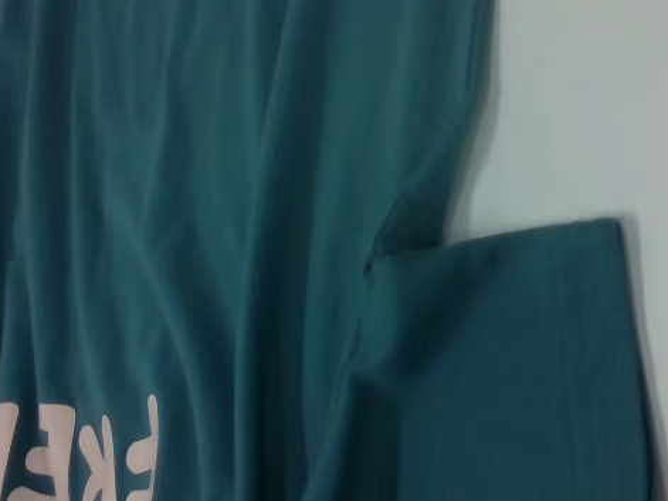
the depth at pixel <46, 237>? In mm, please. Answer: Roughly 425 millimeters.
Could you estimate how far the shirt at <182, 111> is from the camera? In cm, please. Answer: Roughly 36.9 centimeters.
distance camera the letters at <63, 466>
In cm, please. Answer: Roughly 38.7 centimeters.
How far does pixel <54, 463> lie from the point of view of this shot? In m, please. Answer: Roughly 0.392 meters.
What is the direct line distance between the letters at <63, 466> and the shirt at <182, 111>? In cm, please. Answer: Roughly 16.5 centimeters.
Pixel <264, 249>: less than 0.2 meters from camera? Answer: No.
